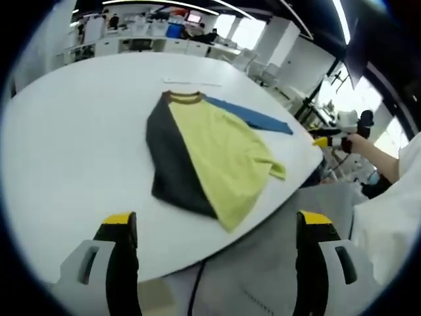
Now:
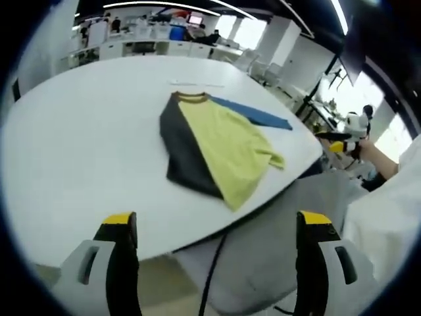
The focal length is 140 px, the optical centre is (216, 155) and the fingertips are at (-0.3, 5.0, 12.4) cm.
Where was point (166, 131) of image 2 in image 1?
[153, 138]
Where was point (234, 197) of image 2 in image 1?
[230, 216]
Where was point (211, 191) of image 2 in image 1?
[202, 210]
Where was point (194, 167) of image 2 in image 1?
[183, 181]
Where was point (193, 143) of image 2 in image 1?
[183, 151]
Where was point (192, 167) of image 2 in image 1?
[181, 181]
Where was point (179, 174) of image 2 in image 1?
[166, 190]
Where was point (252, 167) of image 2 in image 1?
[251, 179]
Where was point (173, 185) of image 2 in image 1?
[160, 203]
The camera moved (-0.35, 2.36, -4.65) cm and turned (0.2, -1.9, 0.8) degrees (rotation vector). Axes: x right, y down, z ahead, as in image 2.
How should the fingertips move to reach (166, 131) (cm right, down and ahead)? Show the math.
Same point in image 1: (153, 138)
Lens distortion: small
With the camera's turn undone = (153, 138) rotated by (-0.2, 1.9, -0.8) degrees = (158, 140)
Parallax in y = 140 - 131 = 9 px, too small to triangulate
Depth by eye ≈ 32.9 cm
Right of the camera ≈ -12.3 cm
Down from the camera ≈ -5.7 cm
From the fingertips = (right, down, depth) - fingertips = (-12.3, -5.7, 32.9) - (-0.3, 5.0, 12.4) = (-12.0, -10.7, 20.5) cm
Between the fingers? no
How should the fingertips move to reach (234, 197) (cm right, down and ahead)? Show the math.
Same point in image 1: (230, 216)
Lens distortion: too large to triangulate
Depth by eye ≈ 28.6 cm
Right of the camera ≈ 3.8 cm
Down from the camera ≈ 9.1 cm
From the fingertips = (right, down, depth) - fingertips = (3.8, 9.1, 28.6) - (-0.3, 5.0, 12.4) = (4.1, 4.1, 16.2) cm
Between the fingers? no
